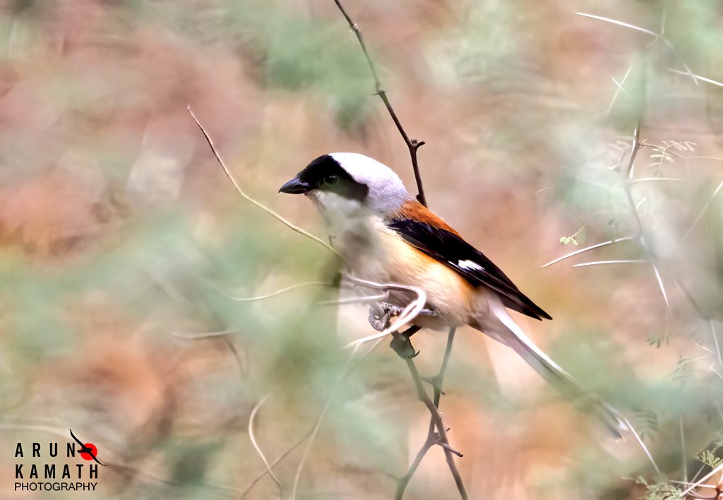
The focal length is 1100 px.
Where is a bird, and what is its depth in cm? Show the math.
Location: (423, 263)
Edges: (305, 167), (626, 428)
Apparent size = sqrt((626 - 305)^2 + (428 - 167)^2) = 414 px
Physical size ≈ 17.0 cm
Depth = focal length * physical size / apparent size = 1100 * 17.0 / 414 = 45.2 cm
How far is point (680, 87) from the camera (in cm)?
49.5
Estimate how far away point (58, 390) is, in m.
0.522
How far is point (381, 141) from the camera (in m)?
0.506
